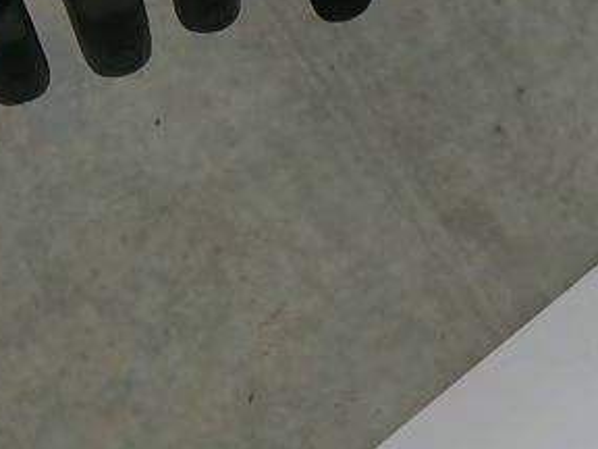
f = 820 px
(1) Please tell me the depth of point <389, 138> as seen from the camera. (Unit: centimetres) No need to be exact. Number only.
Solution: 69
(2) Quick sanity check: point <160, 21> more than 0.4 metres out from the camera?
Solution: Yes
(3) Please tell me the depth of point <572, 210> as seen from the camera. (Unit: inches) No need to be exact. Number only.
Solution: 28
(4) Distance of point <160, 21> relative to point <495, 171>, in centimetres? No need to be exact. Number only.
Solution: 30
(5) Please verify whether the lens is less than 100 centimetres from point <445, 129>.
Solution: Yes
